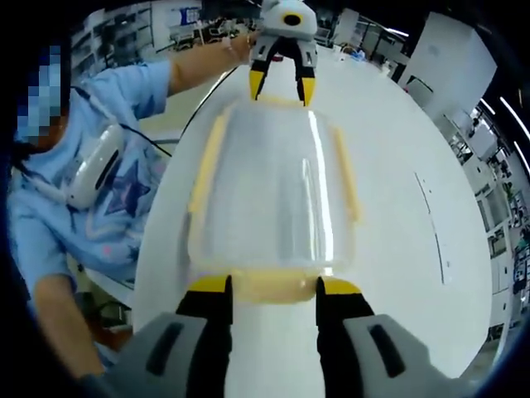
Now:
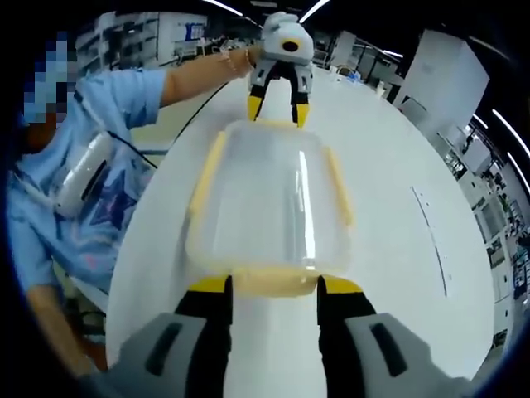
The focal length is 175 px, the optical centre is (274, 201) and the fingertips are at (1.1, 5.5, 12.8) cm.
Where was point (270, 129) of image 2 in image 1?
[274, 109]
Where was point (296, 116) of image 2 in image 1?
[303, 92]
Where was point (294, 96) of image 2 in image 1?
[299, 72]
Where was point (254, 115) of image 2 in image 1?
[256, 92]
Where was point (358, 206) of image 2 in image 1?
[361, 191]
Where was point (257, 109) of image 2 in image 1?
[258, 84]
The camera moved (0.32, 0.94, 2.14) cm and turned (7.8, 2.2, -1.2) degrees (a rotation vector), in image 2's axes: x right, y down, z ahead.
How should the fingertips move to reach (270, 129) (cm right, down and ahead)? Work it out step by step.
Match in image 1: (274, 109)
Lens distortion: too large to triangulate
Depth ≈ 25.1 cm
Right of the camera ≈ -0.6 cm
Down from the camera ≈ -10.9 cm
From the fingertips = (right, down, depth) - fingertips = (-0.6, -10.9, 25.1) - (1.1, 5.5, 12.8) = (-1.7, -16.4, 12.3) cm
Is that point where the fingertips would close? no
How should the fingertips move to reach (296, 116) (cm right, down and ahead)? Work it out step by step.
Match in image 1: (303, 92)
Lens distortion: too large to triangulate
Depth ≈ 24.5 cm
Right of the camera ≈ 3.5 cm
Down from the camera ≈ -13.1 cm
From the fingertips = (right, down, depth) - fingertips = (3.5, -13.1, 24.5) - (1.1, 5.5, 12.8) = (2.4, -18.6, 11.7) cm
Is that point where the fingertips would close? no
